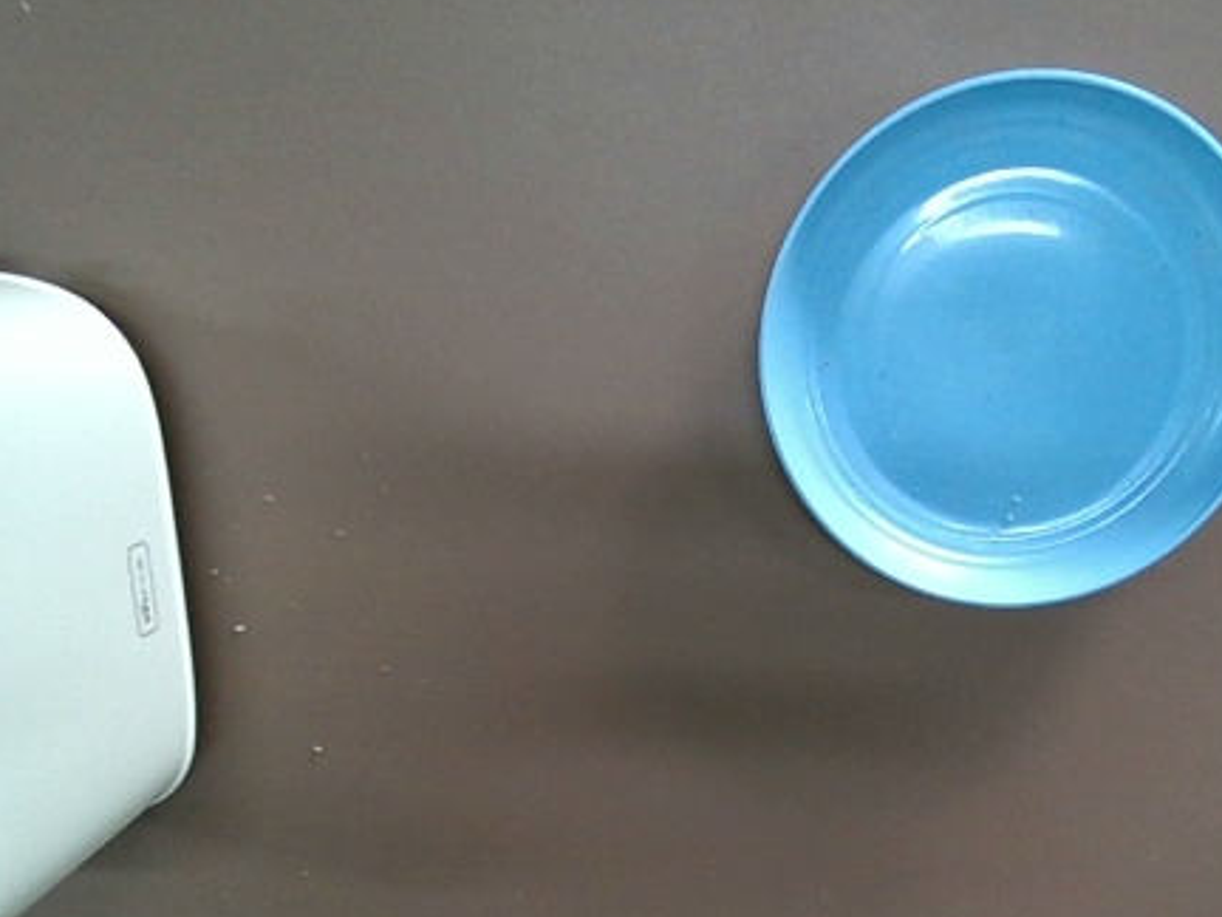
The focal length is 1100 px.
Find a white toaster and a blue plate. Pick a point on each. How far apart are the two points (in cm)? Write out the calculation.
White toaster: at (12, 641), depth ~ 36.1 cm
Blue plate: at (1031, 307), depth ~ 42.8 cm
Gap across the image ~ 37.8 cm
Depth gap = 42.8 - 36.1 = 6.7 cm
Total distance = sqrt(gap across the image**2 + depth gap**2) = sqrt(37.8**2 + 6.7**2) = 38.4 cm
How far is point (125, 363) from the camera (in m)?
0.42
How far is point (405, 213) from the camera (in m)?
0.43
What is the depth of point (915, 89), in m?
0.41
